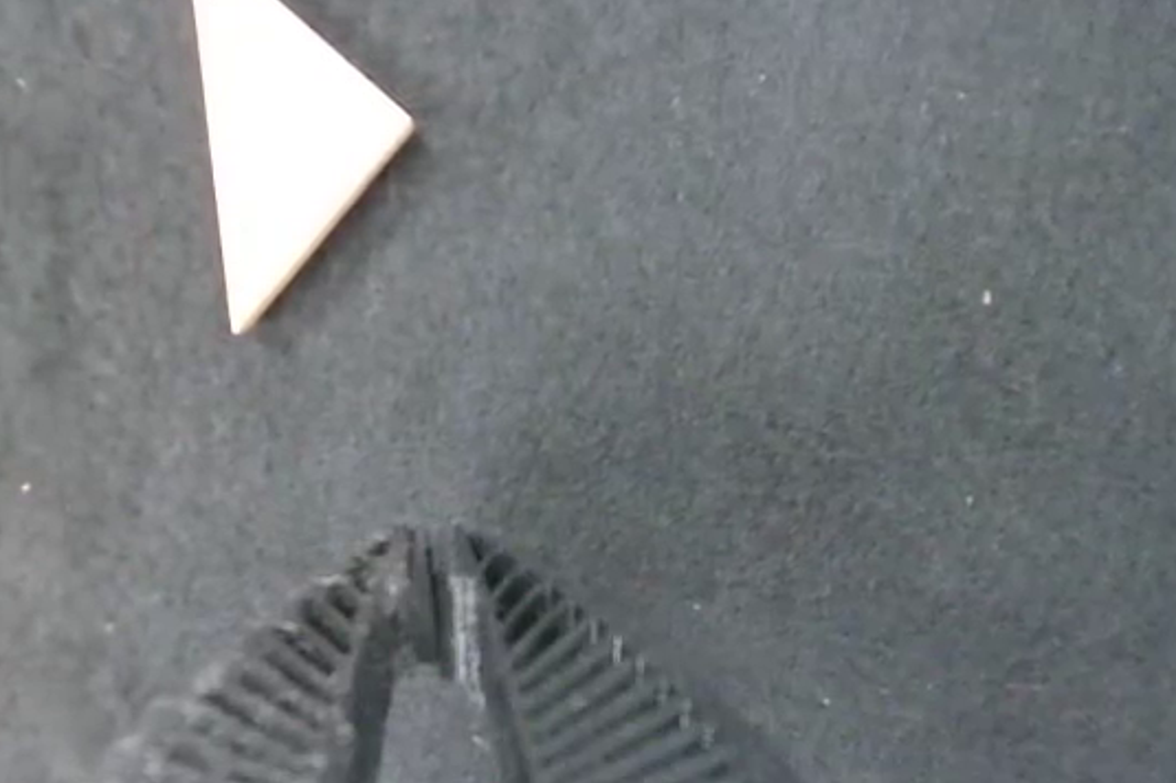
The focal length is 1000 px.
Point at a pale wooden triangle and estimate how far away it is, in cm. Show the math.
Location: (282, 126)
Endpoints: (208, 128), (400, 105)
Size in pixels = √((400 - 208)² + (128 - 105)²) = 193 px
Actual size ≈ 2.3 cm
Distance from the camera = focal length · actual size / size in pixels = 1000 · 2.3 / 193 = 11.9 cm
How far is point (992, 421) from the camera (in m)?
0.138
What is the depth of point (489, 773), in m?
0.142
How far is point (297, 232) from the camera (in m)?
0.124
